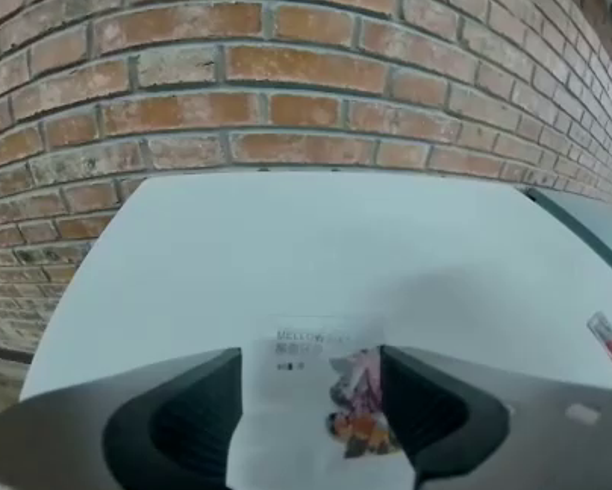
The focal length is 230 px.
Looking at the surface at (208, 120) and the surface at (287, 243), what sits nearer the lens is the surface at (287, 243).
The distance from the camera to the surface at (403, 58) comes out to 267 millimetres.
A string stretched from the surface at (397, 111) to the surface at (403, 58) would measure 84 millimetres.
